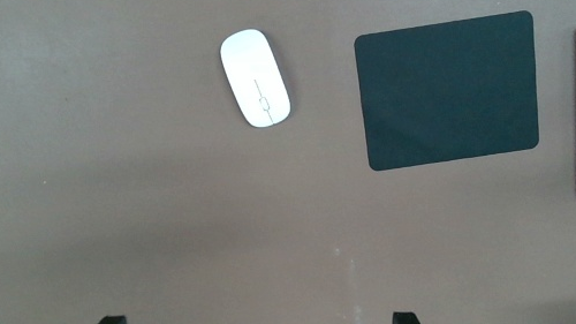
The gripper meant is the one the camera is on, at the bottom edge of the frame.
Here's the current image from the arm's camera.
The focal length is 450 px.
fingers -> the mouse: lateral, vertical, depth?
Answer:
left 0.033 m, up 0.126 m and forward 0.361 m
